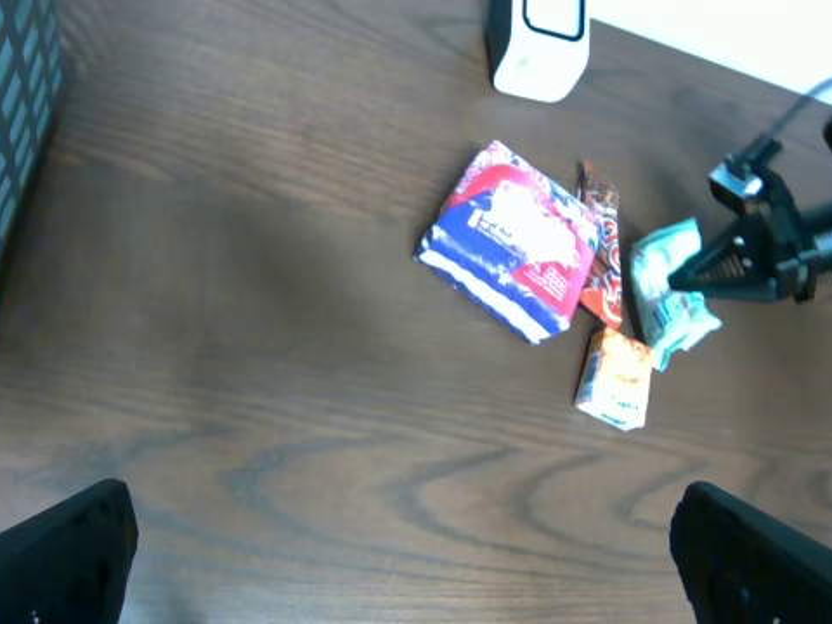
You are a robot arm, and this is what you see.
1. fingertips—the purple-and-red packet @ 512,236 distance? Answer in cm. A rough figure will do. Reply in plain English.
The gap between the jaw tips and the purple-and-red packet @ 512,236 is about 39 cm.
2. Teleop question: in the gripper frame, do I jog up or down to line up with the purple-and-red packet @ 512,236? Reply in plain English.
In the end effector's frame, pointing straight at the purple-and-red packet @ 512,236 requires the gripper to move down.
